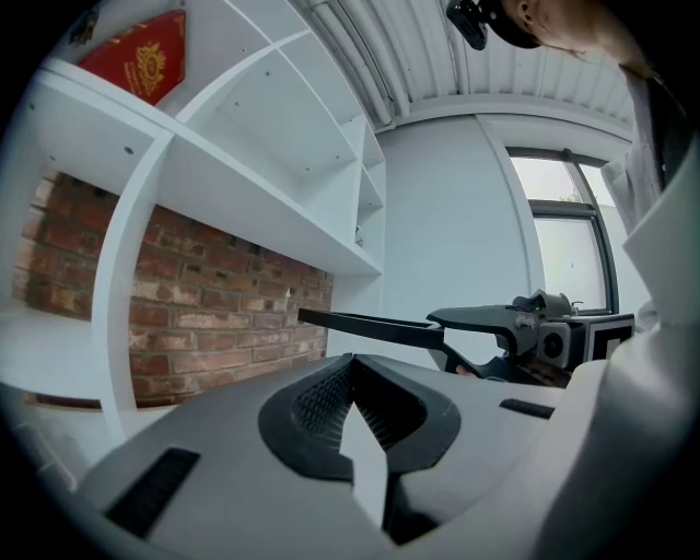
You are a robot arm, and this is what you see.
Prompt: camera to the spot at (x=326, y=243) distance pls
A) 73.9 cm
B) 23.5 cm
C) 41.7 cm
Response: C

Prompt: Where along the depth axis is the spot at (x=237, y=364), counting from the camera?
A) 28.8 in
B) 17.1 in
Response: B

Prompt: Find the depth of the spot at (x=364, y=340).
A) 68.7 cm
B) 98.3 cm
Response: A

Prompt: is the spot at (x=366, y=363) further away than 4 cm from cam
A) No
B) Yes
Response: B

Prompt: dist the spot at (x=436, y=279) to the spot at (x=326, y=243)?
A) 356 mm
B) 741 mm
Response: B

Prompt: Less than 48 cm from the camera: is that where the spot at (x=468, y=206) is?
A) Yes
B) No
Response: B

